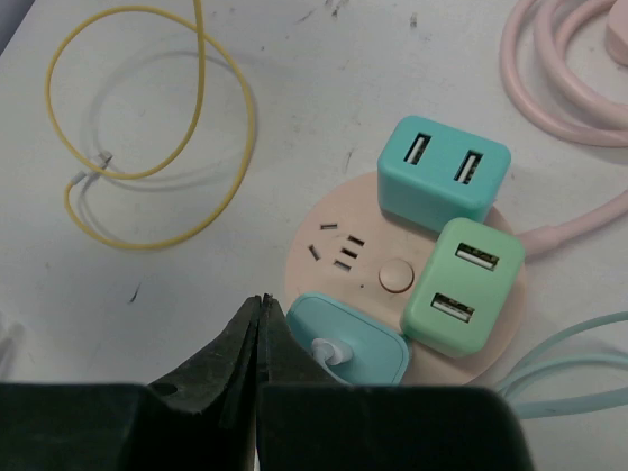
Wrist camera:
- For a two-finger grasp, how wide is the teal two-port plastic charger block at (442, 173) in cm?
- 3.9 centimeters
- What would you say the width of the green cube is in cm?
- 2.5 centimeters
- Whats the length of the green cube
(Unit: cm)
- 4.2 centimeters
